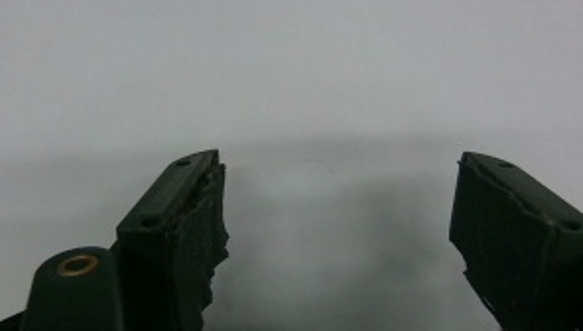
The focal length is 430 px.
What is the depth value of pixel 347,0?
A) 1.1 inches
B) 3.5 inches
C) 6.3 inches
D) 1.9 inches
C)
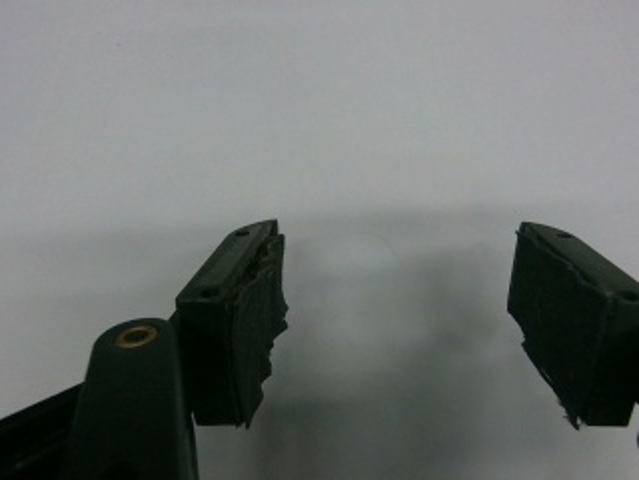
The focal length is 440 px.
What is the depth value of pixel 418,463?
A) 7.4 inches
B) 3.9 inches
B)
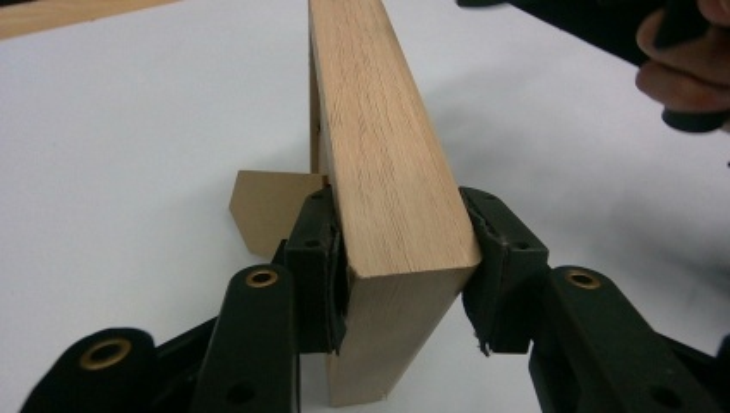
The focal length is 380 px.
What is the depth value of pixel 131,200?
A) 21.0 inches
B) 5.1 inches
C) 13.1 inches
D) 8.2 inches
D)
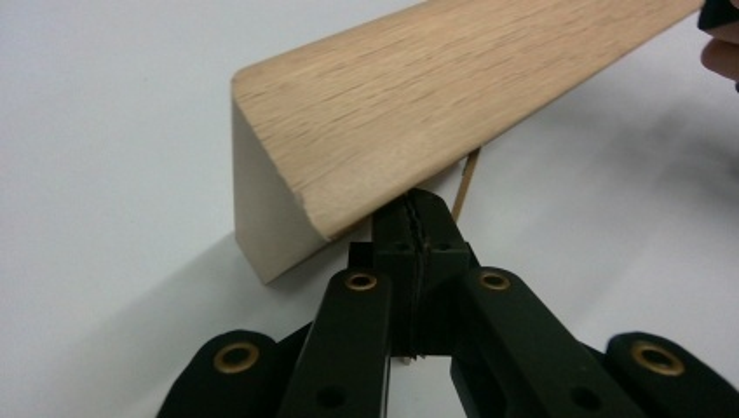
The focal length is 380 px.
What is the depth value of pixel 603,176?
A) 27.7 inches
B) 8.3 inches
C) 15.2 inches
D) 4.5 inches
B)
